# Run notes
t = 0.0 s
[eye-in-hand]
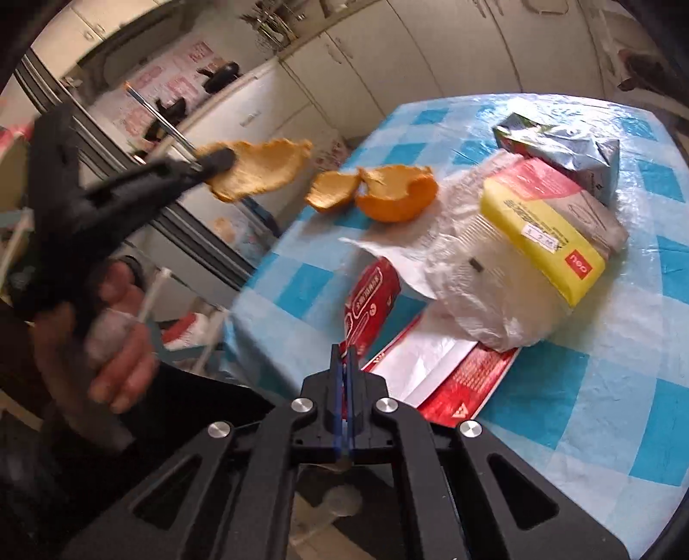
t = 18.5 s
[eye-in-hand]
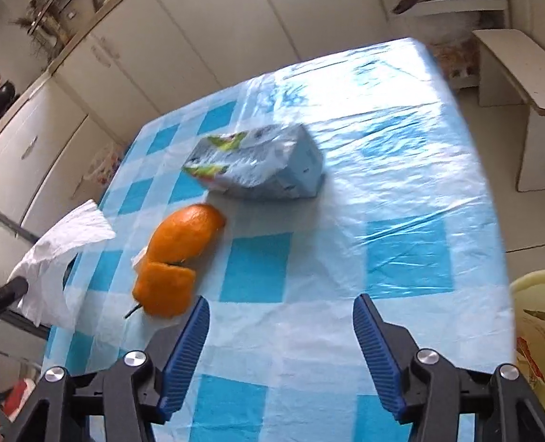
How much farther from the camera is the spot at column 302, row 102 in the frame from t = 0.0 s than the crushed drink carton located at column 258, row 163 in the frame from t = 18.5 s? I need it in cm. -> 101.0 cm
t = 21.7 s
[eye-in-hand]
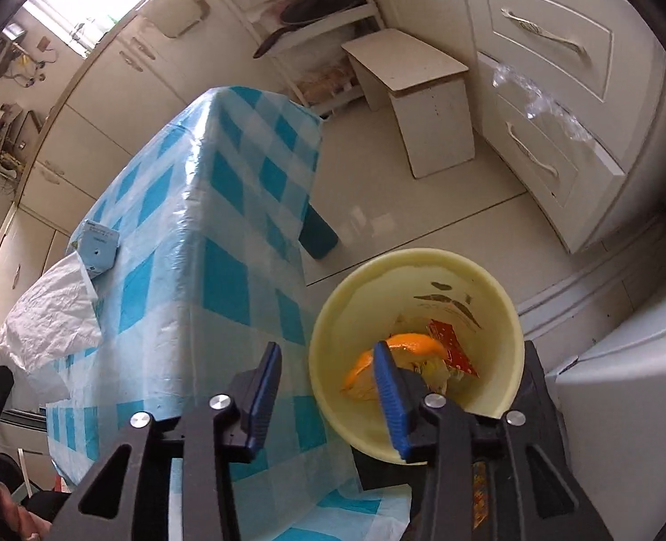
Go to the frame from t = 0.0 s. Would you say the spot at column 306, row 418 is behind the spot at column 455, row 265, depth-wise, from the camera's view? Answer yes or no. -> no
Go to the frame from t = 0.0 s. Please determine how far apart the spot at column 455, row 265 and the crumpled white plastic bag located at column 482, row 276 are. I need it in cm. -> around 1.9 cm
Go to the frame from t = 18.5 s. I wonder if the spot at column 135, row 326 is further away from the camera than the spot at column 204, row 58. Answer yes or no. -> no
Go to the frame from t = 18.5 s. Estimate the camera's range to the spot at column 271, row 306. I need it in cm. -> around 19.2 cm
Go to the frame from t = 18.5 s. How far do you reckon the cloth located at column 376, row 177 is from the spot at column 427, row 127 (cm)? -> around 6.9 cm
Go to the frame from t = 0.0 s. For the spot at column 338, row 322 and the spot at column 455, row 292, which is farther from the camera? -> the spot at column 338, row 322
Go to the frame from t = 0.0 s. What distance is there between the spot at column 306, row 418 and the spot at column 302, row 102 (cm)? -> around 162.3 cm
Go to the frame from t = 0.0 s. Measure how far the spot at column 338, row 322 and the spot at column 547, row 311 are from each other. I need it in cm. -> around 15.9 cm
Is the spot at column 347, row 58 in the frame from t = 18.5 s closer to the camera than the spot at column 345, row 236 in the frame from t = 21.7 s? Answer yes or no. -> yes
